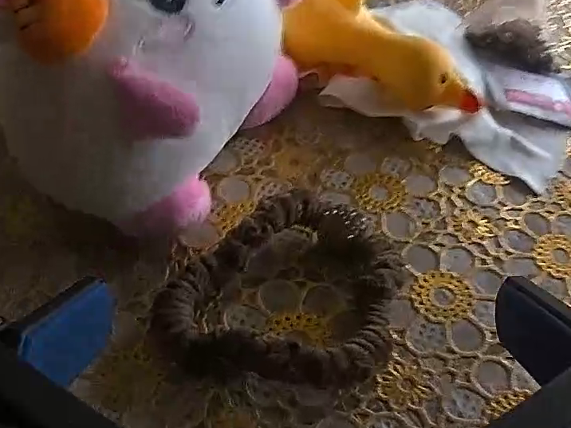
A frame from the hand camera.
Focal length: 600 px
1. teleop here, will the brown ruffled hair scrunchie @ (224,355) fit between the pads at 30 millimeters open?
no
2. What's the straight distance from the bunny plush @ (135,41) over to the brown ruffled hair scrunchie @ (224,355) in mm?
about 86 millimeters
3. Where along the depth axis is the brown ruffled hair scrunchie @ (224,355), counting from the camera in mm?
about 153 millimeters
